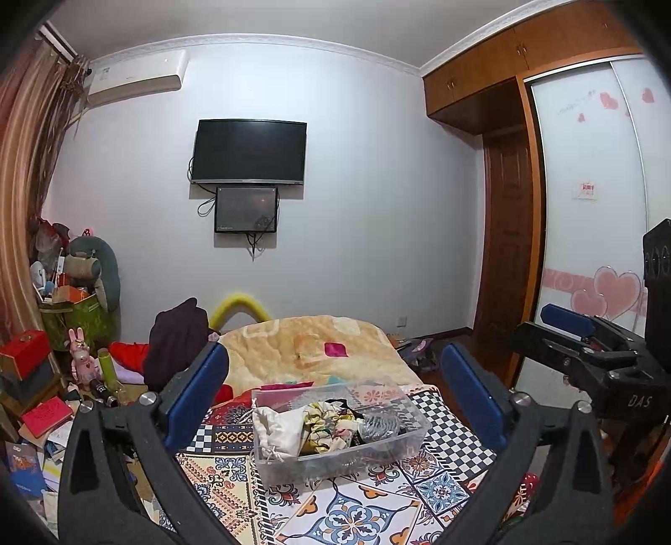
Input: Less than 3 metres between the lens and pixel (x=381, y=161)?
Output: yes
Input: Less than 0.79 metres between the lens and pixel (x=361, y=284)?
Output: no
Input: Less than 4 metres between the lens and pixel (x=529, y=231)?
Output: yes
Input: Less than 1 metre between the lens and pixel (x=211, y=238)?
Output: no
Input: Less than 4 metres between the lens and pixel (x=426, y=288)?
Output: yes
Input: Less than 4 metres between the lens and pixel (x=401, y=260)?
Output: yes
